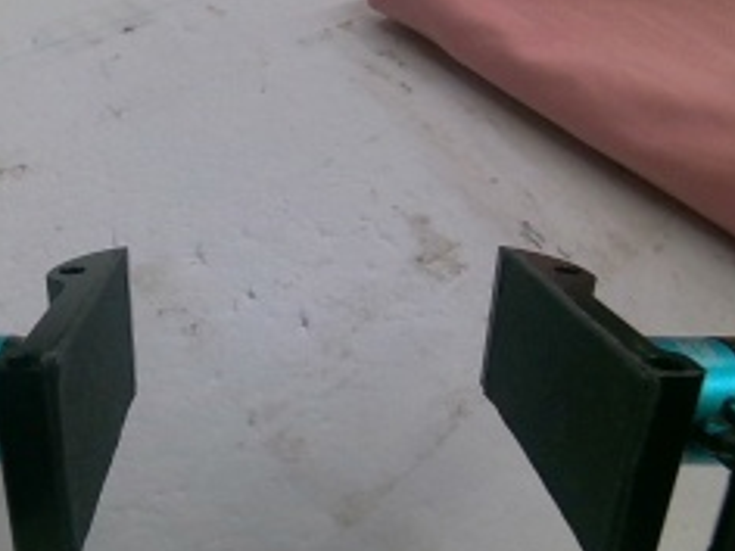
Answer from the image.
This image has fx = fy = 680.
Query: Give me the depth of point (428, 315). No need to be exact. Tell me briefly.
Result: Roughly 0.17 meters from the viewpoint.
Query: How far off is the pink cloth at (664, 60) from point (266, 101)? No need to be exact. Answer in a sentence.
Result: My estimate is 0.12 meters.
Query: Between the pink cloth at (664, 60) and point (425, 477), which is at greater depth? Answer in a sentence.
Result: The pink cloth at (664, 60) is more distant.
